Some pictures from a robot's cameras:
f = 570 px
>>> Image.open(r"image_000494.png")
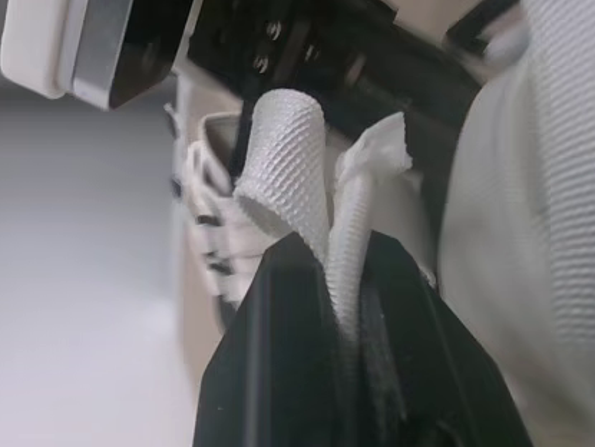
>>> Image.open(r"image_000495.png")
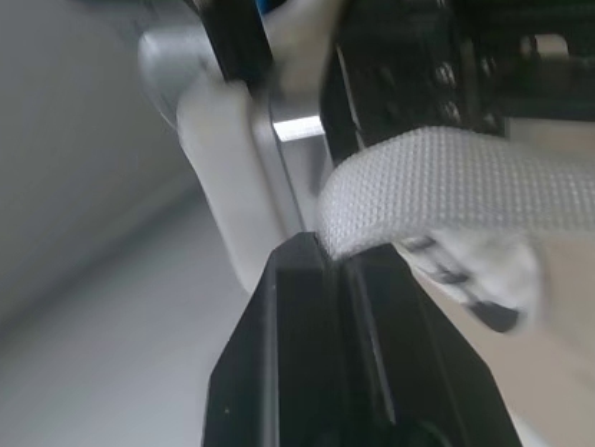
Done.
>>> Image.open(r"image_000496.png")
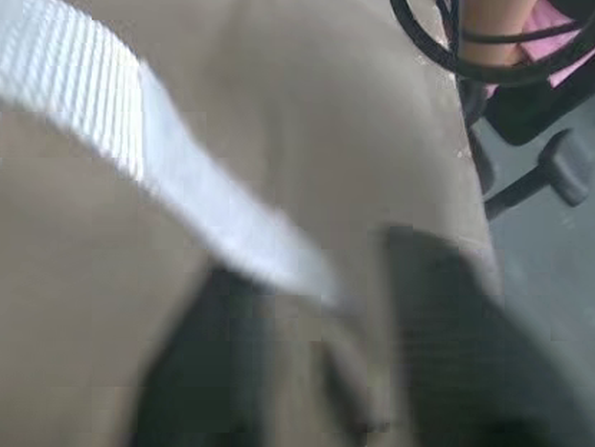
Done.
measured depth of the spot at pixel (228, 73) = 7.6 inches
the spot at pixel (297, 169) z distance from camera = 7.4 inches
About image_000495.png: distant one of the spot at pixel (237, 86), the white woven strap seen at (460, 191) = The spot at pixel (237, 86)
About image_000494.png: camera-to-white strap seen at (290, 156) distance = 3.5 inches
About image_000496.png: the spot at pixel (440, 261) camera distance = 3.2 inches
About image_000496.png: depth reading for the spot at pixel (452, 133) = 10.9 inches
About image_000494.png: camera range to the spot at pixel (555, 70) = 2.8 inches
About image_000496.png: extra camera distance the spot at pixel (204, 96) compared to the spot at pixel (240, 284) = 4.0 inches
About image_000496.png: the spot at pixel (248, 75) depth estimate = 7.8 inches
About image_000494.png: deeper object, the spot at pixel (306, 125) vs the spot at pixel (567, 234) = The spot at pixel (306, 125)
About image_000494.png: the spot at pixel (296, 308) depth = 2.6 inches
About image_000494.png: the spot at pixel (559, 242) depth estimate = 2.9 inches
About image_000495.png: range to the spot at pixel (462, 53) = 5.2 inches
